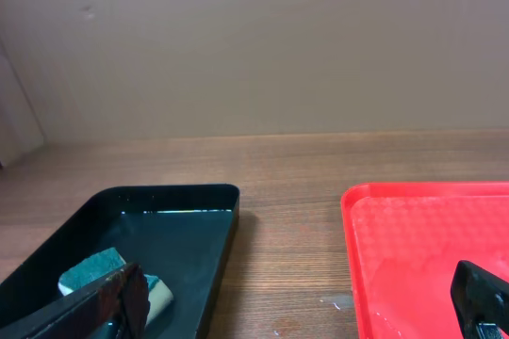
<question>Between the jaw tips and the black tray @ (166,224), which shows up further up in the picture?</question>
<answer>In the picture, the black tray @ (166,224) appears further up.</answer>
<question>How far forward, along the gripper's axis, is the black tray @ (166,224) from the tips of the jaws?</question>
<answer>0.241 meters from the fingertips.</answer>
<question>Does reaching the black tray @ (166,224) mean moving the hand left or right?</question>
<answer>It's left for the black tray @ (166,224).</answer>
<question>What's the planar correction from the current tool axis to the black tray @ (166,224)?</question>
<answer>Move the gripper 0.167 meters left and 0.155 meters down.</answer>
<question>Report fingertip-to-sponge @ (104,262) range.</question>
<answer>Roughly 0.275 meters.</answer>
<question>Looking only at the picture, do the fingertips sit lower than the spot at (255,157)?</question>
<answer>Yes.</answer>
